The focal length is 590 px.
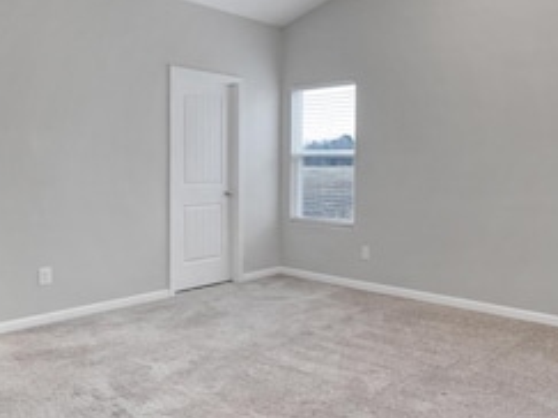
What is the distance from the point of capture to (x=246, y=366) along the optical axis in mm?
3611

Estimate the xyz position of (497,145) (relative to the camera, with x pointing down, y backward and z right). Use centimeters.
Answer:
(-51, -441, 176)

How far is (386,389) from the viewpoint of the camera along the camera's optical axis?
10.4ft

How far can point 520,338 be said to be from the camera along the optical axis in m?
3.91

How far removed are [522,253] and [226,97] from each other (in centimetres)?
315

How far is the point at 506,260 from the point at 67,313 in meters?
3.36

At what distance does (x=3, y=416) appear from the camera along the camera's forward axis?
10.1 ft

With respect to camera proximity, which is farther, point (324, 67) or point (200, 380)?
point (324, 67)

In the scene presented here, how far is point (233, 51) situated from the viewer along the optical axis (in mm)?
5647

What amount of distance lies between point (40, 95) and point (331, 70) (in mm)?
2543

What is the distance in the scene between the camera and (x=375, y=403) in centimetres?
299

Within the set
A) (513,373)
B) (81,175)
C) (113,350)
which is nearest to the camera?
(513,373)

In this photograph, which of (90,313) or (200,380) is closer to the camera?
(200,380)

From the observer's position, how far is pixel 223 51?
5574 millimetres

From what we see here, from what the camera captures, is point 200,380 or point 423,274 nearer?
point 200,380

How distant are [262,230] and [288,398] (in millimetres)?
3107

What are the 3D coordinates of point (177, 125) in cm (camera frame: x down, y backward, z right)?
(-75, -529, -83)

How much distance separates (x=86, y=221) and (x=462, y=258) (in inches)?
118

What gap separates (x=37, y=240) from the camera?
4.53m

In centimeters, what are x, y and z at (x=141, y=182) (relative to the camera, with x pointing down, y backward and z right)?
(-24, -510, -109)

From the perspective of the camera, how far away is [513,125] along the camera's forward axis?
14.1 feet

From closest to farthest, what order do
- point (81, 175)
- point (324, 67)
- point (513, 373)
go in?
point (513, 373) < point (81, 175) < point (324, 67)

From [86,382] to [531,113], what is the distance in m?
3.46
